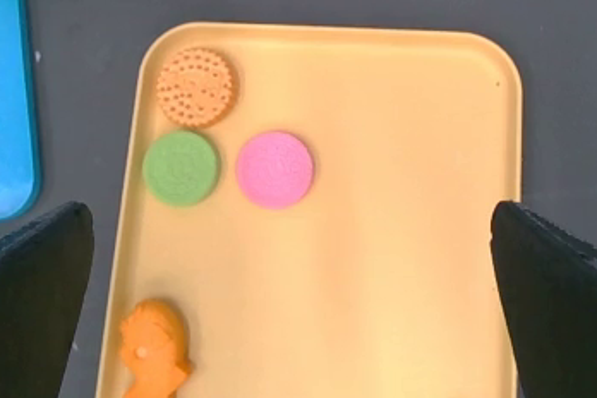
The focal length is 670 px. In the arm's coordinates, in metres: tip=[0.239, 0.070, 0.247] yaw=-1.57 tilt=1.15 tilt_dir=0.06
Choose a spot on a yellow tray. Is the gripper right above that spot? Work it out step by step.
Yellow tray: at (343, 313)
Spot straight below the gripper: (348, 275)
Offset right in the image ≈ -0.003 m
Offset up in the image ≈ -0.020 m
Image right, in the arm's axes = (cos(yaw), sin(yaw)) = (cos(-1.57), sin(-1.57)) = (0.001, -1.000)
Image up, in the arm's axes = (-sin(yaw), cos(yaw)) = (1.000, 0.001)
Move = offset right × image right + offset up × image up = -0.003 × (0.001, -1.000) + (-0.020) × (1.000, 0.001) = (-0.020, 0.003) m
New position = tip + move = (0.239, 0.070) + (-0.020, 0.003) = (0.219, 0.073) m
Distance to move = √((-0.020)² + 0.003²) = 0.02022 m
Lined up (within 0.02 m)? 0.02022 ≥ 0.02, so no
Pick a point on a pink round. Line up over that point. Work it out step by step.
Pink round: at (275, 170)
Spot straight below the gripper: (348, 275)
Offset right in the image ≈ -0.041 m
Offset up in the image ≈ 0.059 m
Image right, in the arm's axes = (cos(yaw), sin(yaw)) = (cos(-1.57), sin(-1.57)) = (0.001, -1.000)
Image up, in the arm's axes = (-sin(yaw), cos(yaw)) = (1.000, 0.001)
Move = offset right × image right + offset up × image up = -0.041 × (0.001, -1.000) + 0.059 × (1.000, 0.001) = (0.059, 0.041) m
New position = tip + move = (0.239, 0.070) + (0.059, 0.041) = (0.298, 0.111) m
Distance to move = √(0.059² + 0.041²) = 0.072 m
Lined up before moving (within 0.02 m)? 0.072 ≥ 0.02, so no
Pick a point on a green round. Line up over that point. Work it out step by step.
Green round: at (182, 162)
Spot straight below the gripper: (348, 275)
Offset right in the image ≈ -0.094 m
Offset up in the image ≈ 0.064 m
Image right, in the arm's axes = (cos(yaw), sin(yaw)) = (cos(-1.57), sin(-1.57)) = (0.001, -1.000)
Image up, in the arm's axes = (-sin(yaw), cos(yaw)) = (1.000, 0.001)
Move = offset right × image right + offset up × image up = -0.094 × (0.001, -1.000) + 0.064 × (1.000, 0.001) = (0.064, 0.094) m
New position = tip + move = (0.239, 0.070) + (0.064, 0.094) = (0.303, 0.164) m
Distance to move = √(0.064² + 0.094²) = 0.114 m
Lined up before moving (within 0.02 m)? 0.114 ≥ 0.02, so no
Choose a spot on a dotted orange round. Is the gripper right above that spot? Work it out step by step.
Dotted orange round: at (194, 86)
Spot straight below the gripper: (348, 275)
Offset right in the image ≈ -0.088 m
Offset up in the image ≈ 0.108 m
Image right, in the arm's axes = (cos(yaw), sin(yaw)) = (cos(-1.57), sin(-1.57)) = (0.001, -1.000)
Image up, in the arm's axes = (-sin(yaw), cos(yaw)) = (1.000, 0.001)
Move = offset right × image right + offset up × image up = -0.088 × (0.001, -1.000) + 0.108 × (1.000, 0.001) = (0.108, 0.088) m
New position = tip + move = (0.239, 0.070) + (0.108, 0.088) = (0.347, 0.158) m
Distance to move = √(0.108² + 0.088²) = 0.139 m
Lined up (within 0.02 m)? 0.139 ≥ 0.02, so no
